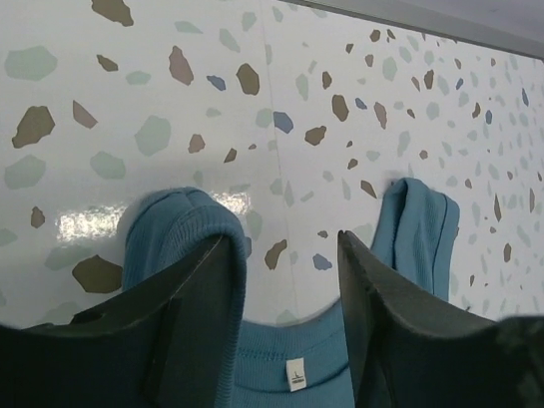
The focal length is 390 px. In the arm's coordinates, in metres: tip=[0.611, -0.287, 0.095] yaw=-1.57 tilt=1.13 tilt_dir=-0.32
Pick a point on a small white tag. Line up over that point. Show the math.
Small white tag: at (295, 374)
Spot straight below the gripper: (213, 240)
Offset right in the image ≈ 0.054 m
Offset up in the image ≈ -0.076 m
Image right, in the arm's axes = (cos(yaw), sin(yaw)) = (cos(-1.57), sin(-1.57)) = (0.001, -1.000)
Image up, in the arm's axes = (-sin(yaw), cos(yaw)) = (1.000, 0.001)
Move = offset right × image right + offset up × image up = 0.054 × (0.001, -1.000) + (-0.076) × (1.000, 0.001) = (-0.076, -0.054) m
New position = tip + move = (0.611, -0.287) + (-0.076, -0.054) = (0.535, -0.341) m
Distance to move = √((-0.076)² + (-0.054)²) = 0.093 m
Lined up before the move (within 0.02 m)? 0.093 ≥ 0.02, so no
